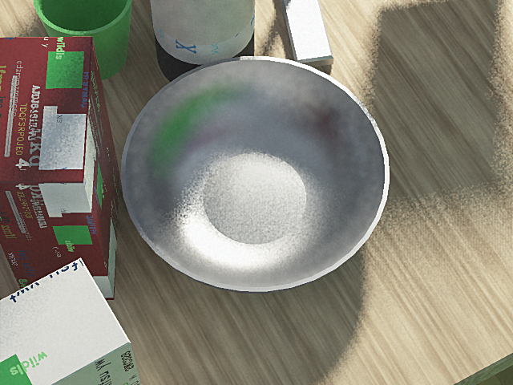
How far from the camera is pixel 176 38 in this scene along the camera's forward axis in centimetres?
82.1

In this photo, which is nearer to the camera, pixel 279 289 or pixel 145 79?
pixel 279 289

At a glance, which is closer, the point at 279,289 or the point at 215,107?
the point at 279,289

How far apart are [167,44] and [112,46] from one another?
0.133 ft

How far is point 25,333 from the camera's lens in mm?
616

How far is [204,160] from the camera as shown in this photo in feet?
2.772

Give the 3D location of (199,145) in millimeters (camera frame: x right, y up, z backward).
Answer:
(-42, 35, -847)

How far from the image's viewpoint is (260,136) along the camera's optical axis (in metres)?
0.855

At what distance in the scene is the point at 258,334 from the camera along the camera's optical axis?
0.788m

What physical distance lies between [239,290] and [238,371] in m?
0.062

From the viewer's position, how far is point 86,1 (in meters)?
0.877

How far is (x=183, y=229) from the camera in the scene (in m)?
0.814

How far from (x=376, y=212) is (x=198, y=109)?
15.9 cm

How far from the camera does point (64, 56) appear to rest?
2.243 ft

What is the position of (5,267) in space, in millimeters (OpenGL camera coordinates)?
(-177, -53, -809)

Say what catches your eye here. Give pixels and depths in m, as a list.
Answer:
- bowl [255, 174]: 0.841 m

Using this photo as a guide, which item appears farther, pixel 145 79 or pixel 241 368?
pixel 145 79

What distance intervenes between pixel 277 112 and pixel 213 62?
0.062 m
